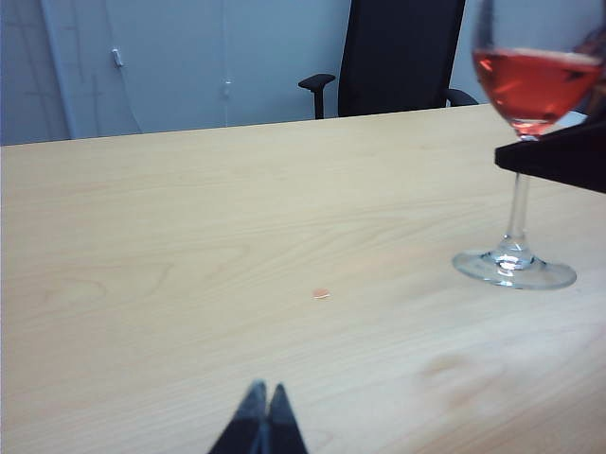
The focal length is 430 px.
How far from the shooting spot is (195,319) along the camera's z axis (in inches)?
12.74

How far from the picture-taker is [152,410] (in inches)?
10.07

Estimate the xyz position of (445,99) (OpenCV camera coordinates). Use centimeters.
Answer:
(51.4, -49.2, 165.0)

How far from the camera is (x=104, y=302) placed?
336 millimetres

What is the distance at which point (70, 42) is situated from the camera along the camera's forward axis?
156.0 cm

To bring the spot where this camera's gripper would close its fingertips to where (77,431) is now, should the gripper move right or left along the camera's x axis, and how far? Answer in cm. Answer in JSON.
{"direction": "left", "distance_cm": 12.2}

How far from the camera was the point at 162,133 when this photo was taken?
2.247ft

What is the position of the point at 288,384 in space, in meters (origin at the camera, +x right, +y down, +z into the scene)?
(-0.015, 0.100, 0.276)

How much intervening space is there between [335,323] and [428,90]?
1.636 m

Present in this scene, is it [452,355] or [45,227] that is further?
[45,227]

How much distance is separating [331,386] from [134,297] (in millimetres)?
173

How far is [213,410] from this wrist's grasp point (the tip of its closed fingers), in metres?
0.185

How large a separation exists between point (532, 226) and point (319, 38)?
5.612 feet

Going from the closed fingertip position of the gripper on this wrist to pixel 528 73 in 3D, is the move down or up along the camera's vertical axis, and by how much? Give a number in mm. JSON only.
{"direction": "up", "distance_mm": 120}

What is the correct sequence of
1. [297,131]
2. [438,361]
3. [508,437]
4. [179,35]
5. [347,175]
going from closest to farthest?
1. [508,437]
2. [438,361]
3. [347,175]
4. [297,131]
5. [179,35]

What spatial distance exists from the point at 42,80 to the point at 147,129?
39.7 cm

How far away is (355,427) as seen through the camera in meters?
0.252

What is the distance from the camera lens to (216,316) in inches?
12.90

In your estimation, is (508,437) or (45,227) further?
(45,227)

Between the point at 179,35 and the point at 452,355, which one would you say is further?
the point at 179,35

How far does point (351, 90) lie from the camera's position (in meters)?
1.891

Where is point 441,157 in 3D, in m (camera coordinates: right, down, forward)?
(0.195, -0.106, 0.643)

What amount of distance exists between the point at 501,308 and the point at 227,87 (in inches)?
68.16

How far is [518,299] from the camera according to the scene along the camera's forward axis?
36.0 centimetres

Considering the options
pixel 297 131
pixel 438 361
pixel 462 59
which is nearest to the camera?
pixel 438 361

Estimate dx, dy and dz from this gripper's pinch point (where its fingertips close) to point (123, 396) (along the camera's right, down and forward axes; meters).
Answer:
(-0.105, 0.065, 0.169)

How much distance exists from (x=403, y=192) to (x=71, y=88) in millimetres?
1575
